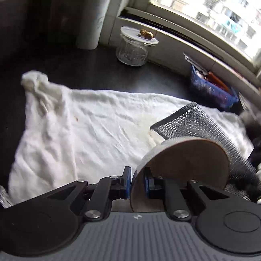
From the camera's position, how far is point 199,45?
392 millimetres

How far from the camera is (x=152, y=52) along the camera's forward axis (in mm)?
406

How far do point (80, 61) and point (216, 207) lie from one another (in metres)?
0.367

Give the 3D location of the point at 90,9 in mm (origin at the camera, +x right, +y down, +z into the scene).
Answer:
(-104, -303, 275)

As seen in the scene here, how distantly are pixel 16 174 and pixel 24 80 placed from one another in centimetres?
17.5

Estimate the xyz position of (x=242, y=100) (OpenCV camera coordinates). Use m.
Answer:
(0.340, -0.095, 0.357)

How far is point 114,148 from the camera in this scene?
0.676 feet

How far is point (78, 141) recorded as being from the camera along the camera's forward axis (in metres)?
0.194

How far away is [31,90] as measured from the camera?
211 millimetres

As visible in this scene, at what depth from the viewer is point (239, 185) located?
0.477ft

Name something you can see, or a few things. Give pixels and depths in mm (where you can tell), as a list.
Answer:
- white roll (92, 24): 311 mm
- window ledge (198, 46)
- lid (132, 33): 315 mm
- mesh sheet (190, 120)
- white cloth (90, 132): 209 mm
- bowl (186, 162): 148 mm

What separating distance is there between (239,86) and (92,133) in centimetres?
48.7

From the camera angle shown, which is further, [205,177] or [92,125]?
[92,125]

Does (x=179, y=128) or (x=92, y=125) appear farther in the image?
(x=92, y=125)

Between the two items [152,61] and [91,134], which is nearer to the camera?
[91,134]

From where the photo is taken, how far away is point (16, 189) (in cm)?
12.5

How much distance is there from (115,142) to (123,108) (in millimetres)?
72

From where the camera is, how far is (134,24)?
355 mm
